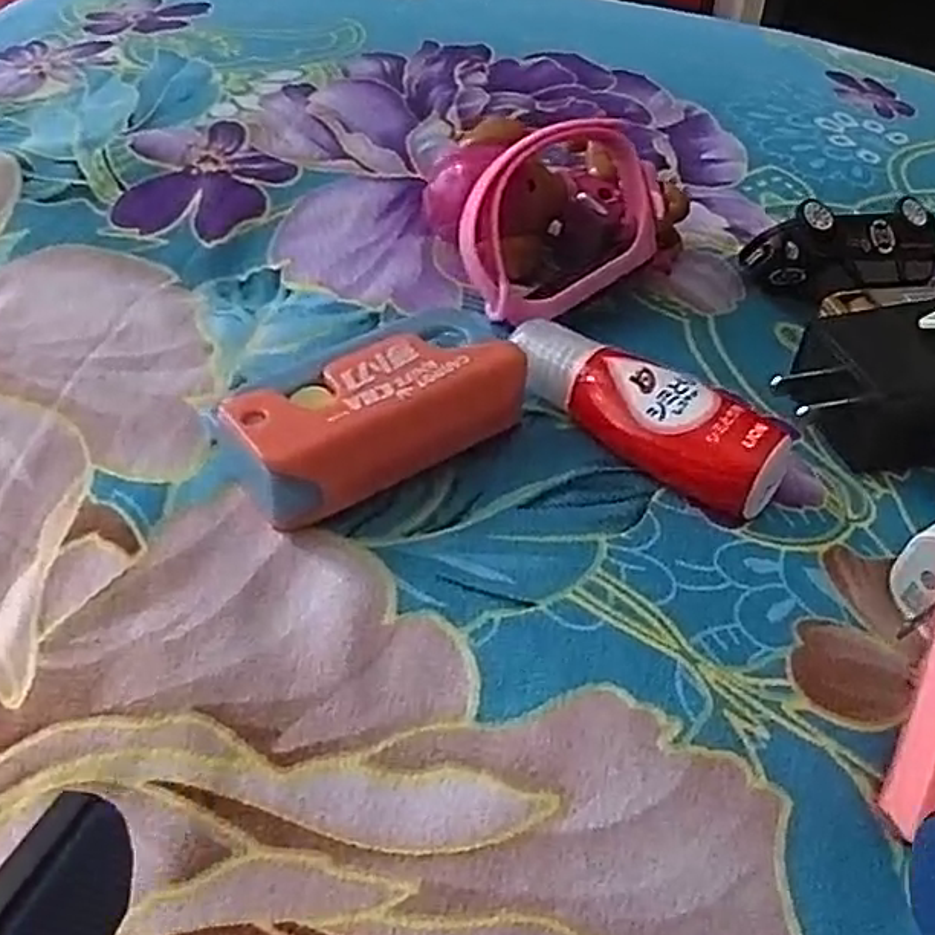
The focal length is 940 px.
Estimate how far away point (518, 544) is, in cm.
20.6
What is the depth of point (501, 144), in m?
0.26
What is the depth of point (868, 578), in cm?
21.1
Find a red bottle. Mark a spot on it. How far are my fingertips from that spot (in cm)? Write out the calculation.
Where the fingertips would meet: at (512, 770), depth ≈ 13.1 cm
Red bottle: at (695, 437), depth ≈ 21.3 cm
Forward = object depth - fingertip depth = 21.3 - 13.1 = 8.2 cm
Right of the fingertips ≈ 4.2 cm
Down from the fingertips ≈ -5.5 cm
Distance = √(forward² + right² + down²) = √(8.2² + 4.2² + (-5.5)²) = 10.7 cm
